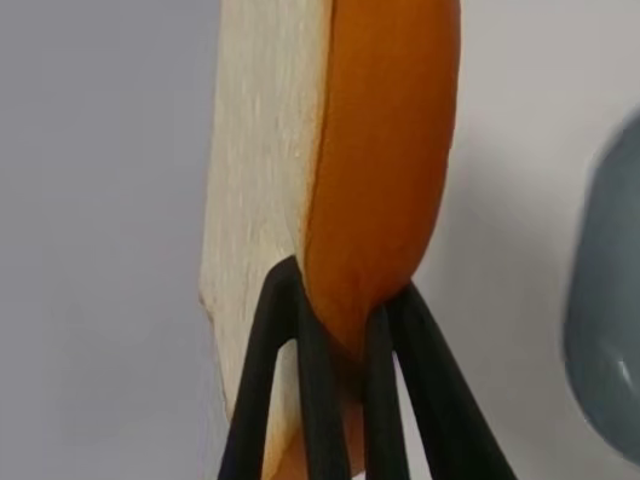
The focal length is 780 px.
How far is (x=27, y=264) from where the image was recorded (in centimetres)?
44.0

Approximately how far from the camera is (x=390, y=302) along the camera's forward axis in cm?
11.3

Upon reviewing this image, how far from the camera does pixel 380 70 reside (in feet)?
0.339

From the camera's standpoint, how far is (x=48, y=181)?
1.427 feet

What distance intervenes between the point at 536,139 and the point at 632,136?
0.045 meters

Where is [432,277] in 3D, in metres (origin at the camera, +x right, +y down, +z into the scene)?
(0.056, 0.019, 0.395)

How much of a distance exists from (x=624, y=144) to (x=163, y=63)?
0.260 m

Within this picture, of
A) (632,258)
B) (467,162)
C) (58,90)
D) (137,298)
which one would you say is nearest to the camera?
(632,258)

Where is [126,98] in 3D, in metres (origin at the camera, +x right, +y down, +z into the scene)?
(-0.111, -0.081, 0.446)

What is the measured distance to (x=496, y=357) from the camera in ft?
1.191

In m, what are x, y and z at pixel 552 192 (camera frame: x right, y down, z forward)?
(0.097, -0.019, 0.337)

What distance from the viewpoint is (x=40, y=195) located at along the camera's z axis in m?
0.434

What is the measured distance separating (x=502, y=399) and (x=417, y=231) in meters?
0.271

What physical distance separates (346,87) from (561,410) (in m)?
0.268

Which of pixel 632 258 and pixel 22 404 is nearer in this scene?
pixel 632 258

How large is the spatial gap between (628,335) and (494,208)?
87 millimetres

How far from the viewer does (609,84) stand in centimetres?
31.4

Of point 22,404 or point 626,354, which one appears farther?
point 22,404

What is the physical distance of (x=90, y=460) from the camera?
19.52 inches

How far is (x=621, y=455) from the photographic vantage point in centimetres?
31.2

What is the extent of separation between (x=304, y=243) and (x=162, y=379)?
0.422 metres

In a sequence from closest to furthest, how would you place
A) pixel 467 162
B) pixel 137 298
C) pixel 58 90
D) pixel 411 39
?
pixel 411 39, pixel 467 162, pixel 58 90, pixel 137 298

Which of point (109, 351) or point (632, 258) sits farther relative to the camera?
point (109, 351)
